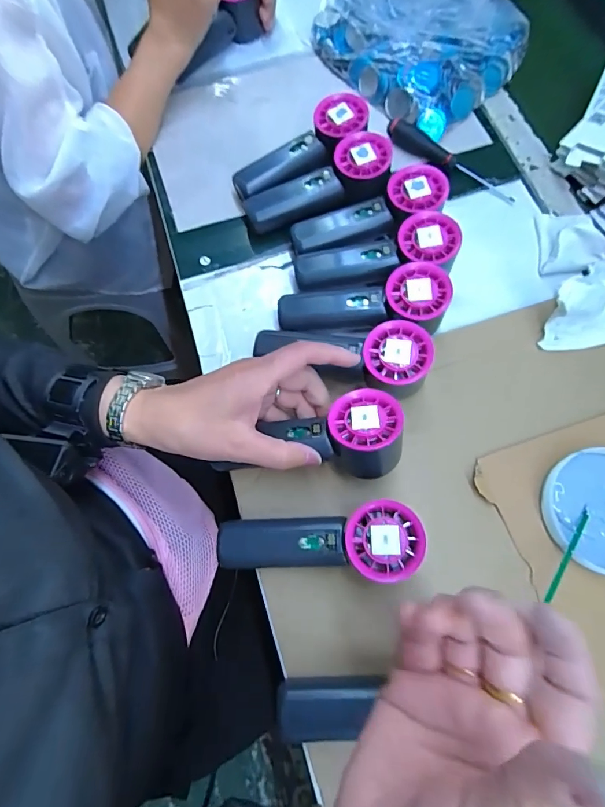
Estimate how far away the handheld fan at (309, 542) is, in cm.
33.3
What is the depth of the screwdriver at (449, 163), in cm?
47.0
